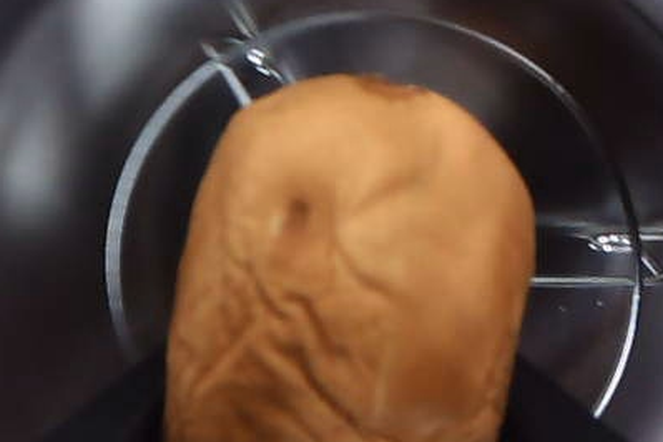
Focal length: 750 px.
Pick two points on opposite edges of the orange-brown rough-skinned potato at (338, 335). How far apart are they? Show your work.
True span ≈ 3.8 cm
Opposite edges: (175, 311), (510, 362)
Apparent span = √((510 - 175)² + (362 - 311)²) = 339 px
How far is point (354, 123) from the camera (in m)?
0.08
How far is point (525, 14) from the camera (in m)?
0.12
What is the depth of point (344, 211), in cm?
7.6
